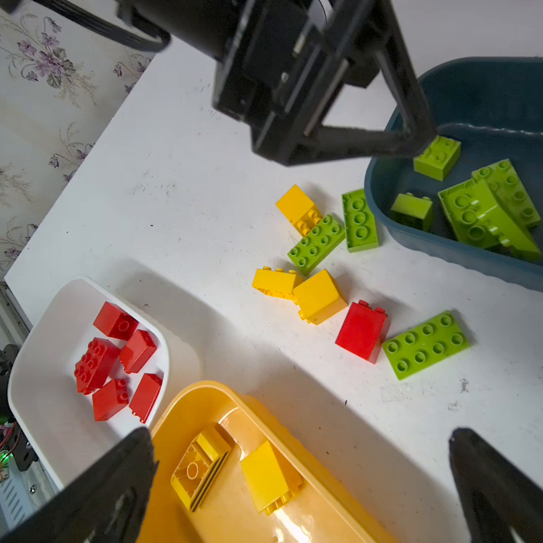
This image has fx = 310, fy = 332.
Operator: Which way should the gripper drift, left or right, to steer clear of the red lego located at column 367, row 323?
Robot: left
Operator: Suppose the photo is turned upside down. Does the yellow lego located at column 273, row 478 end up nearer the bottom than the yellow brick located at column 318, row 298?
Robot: no
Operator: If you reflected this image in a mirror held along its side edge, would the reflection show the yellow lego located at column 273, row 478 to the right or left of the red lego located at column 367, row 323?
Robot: right
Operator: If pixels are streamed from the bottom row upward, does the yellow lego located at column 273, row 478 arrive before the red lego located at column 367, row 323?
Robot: yes
